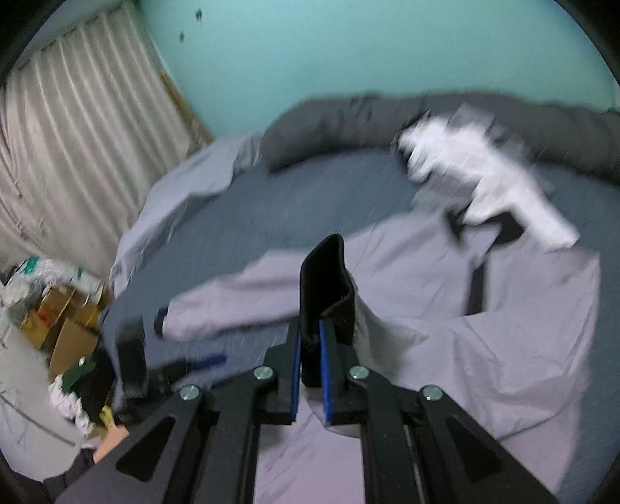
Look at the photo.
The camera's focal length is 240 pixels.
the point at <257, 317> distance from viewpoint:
17.1 in
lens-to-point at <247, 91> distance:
46.7 in
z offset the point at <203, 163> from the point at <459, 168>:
33.5 in
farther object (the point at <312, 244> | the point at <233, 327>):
the point at <312, 244>
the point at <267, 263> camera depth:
19.2 in
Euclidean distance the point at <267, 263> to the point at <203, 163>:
47.5 in
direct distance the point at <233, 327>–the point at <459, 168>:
25.1 in
